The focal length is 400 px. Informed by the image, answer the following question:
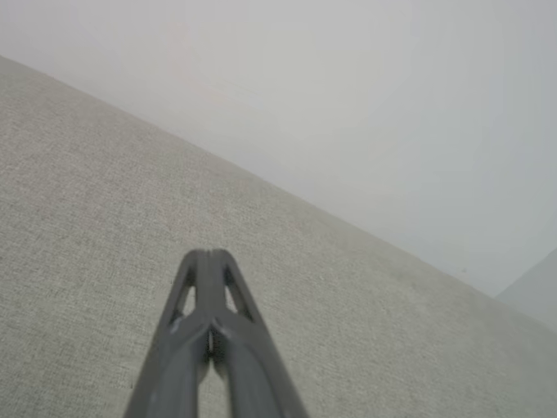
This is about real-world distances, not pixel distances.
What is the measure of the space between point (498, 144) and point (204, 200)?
0.532 meters

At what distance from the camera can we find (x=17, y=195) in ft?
0.782

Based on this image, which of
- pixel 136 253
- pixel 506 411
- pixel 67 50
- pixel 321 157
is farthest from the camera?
pixel 321 157

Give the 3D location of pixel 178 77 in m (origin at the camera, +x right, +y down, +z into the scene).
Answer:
(-0.143, -0.191, 0.558)

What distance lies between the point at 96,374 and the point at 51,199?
5.08 inches

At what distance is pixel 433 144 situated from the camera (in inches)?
26.43

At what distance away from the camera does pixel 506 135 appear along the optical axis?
67.6 cm

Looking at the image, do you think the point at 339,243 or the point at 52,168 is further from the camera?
the point at 339,243

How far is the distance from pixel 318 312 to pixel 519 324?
0.346 meters

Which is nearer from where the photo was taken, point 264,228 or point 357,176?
point 264,228

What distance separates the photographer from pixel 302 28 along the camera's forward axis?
546 millimetres

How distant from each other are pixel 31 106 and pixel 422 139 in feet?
1.823

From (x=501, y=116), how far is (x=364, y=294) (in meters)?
0.441

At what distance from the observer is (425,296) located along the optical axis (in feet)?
1.432

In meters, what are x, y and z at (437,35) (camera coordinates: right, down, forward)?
(0.213, -0.235, 0.572)

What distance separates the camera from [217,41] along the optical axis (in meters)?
0.540

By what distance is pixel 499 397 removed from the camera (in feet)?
1.191

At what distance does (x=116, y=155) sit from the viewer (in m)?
0.339

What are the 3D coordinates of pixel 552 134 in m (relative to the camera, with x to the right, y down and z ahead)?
(0.421, -0.117, 0.684)

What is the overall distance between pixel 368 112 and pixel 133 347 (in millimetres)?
519

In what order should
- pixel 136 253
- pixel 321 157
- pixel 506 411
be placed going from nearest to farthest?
pixel 136 253 < pixel 506 411 < pixel 321 157

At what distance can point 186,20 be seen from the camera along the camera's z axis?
1.707ft

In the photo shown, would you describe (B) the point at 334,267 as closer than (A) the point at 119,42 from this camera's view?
Yes
